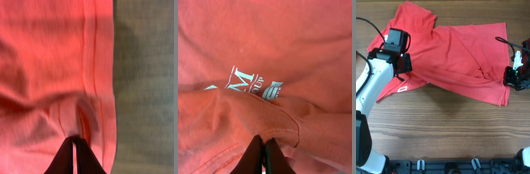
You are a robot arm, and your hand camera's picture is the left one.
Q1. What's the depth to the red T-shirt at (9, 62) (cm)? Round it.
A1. The red T-shirt at (9, 62) sits about 10 centimeters away.

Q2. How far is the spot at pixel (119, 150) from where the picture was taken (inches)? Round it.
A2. Depth: 5 inches.

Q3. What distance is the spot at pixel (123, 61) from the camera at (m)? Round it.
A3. I'd estimate 0.09 meters.

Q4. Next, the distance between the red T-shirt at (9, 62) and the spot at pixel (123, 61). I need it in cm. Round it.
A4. Estimated: 7 centimeters.

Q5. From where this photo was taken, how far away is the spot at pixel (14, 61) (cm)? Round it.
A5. The camera is 10 centimeters from the spot at pixel (14, 61).

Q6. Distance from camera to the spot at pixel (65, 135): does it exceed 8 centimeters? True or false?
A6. True

